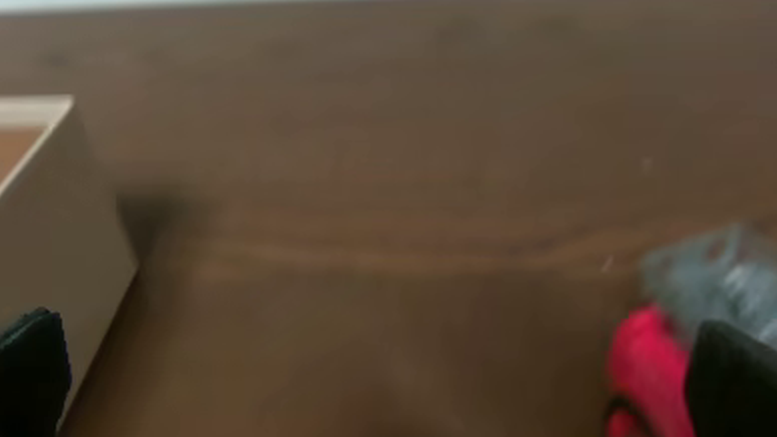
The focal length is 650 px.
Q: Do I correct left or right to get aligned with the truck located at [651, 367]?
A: Right.
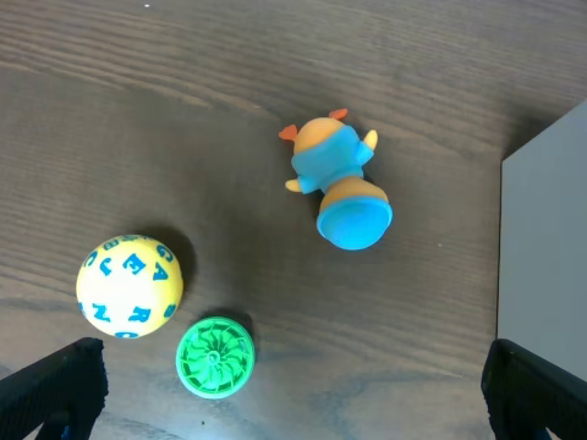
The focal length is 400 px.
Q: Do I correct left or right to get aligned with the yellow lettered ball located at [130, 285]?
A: Left.
